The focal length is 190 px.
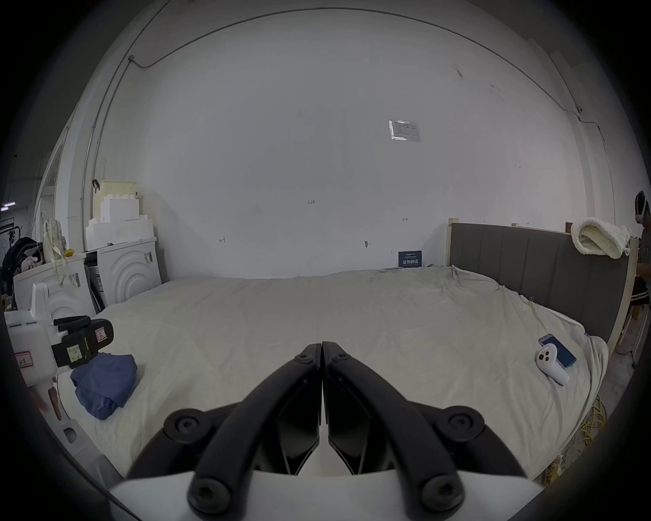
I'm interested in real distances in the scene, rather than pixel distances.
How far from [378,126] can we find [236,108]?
1.036 meters

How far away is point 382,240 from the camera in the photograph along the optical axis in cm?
121.7

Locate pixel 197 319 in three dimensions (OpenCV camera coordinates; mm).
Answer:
(-485, 222, 604)

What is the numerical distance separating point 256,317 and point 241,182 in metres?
0.937

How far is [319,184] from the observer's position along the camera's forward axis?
3.781 ft

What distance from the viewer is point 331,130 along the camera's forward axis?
3.536ft

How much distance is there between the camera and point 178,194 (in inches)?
45.33

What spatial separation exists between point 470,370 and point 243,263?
4.322ft

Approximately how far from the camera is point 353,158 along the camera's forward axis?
1.116 m

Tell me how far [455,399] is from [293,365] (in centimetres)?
39.0

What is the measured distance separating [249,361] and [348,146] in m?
1.249

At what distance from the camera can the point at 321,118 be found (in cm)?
106.0

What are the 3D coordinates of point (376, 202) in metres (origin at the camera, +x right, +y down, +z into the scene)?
(0.324, -0.372, 1.171)

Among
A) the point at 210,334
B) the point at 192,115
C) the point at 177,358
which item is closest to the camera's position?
the point at 177,358

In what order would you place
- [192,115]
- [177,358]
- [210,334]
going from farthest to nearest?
[192,115] → [210,334] → [177,358]

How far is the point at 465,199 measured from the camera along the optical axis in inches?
45.21

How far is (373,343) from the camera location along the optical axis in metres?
0.482

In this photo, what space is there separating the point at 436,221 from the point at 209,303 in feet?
4.746

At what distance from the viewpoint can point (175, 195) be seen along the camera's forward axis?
1152 millimetres

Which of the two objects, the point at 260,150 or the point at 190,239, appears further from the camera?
the point at 190,239

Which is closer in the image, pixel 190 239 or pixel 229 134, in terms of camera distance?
pixel 229 134

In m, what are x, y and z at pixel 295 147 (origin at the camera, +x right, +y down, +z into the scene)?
(-0.199, -0.736, 1.104)
